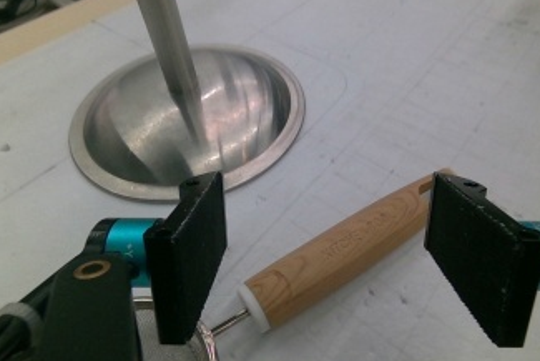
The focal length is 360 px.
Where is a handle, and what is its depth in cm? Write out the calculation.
Pixel: (324, 263)
Endpoints: (331, 228), (359, 273)
Size in the image = sqrt((359 - 331)^2 + (273 - 228)^2) = 53 px
Physical size ≈ 2.3 cm
Depth = focal length * physical size / size in the image = 360 * 2.3 / 53 = 15.6 cm
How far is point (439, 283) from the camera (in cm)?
16.1
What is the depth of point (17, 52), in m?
0.31
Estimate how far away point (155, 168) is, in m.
0.20
